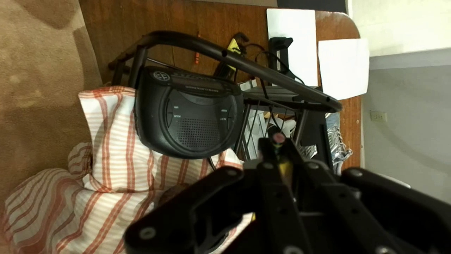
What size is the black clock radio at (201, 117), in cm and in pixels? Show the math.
True span ≈ 13.6 cm
Edge pixels: (134, 107), (241, 123)
Span in pixels = √((241 - 134)² + (123 - 107)²) = 108 px
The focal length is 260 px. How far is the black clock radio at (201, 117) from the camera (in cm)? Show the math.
Distance = focal length × true span / span in pixels = 260 × 13.6 / 108 = 32.7 cm
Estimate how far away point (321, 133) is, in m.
0.588
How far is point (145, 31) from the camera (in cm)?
61.0
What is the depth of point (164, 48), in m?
0.645
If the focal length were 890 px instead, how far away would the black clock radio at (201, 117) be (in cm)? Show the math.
Distance = focal length × true span / span in pixels = 890 × 13.6 / 108 = 112.1 cm
